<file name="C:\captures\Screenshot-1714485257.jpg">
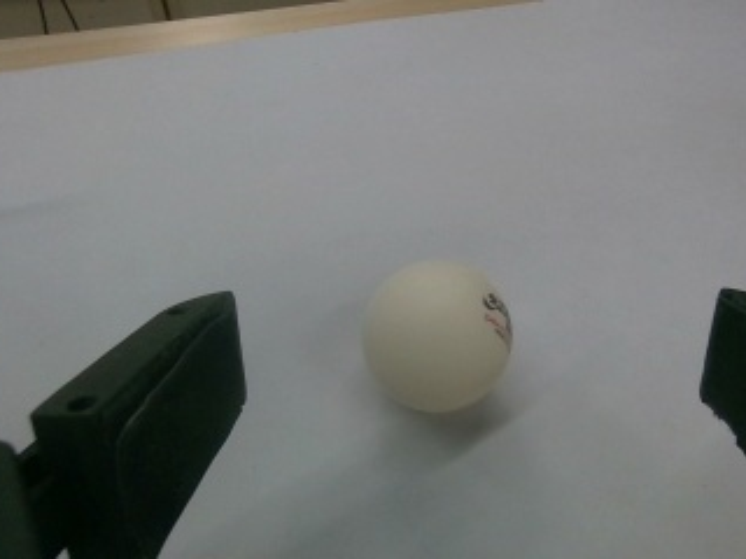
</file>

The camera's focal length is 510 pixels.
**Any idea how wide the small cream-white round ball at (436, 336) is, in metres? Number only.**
0.037

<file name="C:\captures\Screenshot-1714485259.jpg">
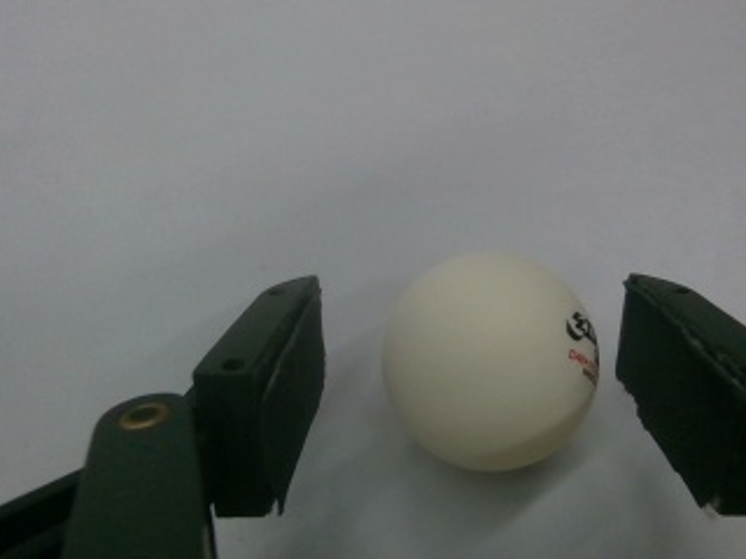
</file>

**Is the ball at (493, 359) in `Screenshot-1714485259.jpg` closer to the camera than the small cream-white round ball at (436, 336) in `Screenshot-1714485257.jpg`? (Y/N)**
Y.

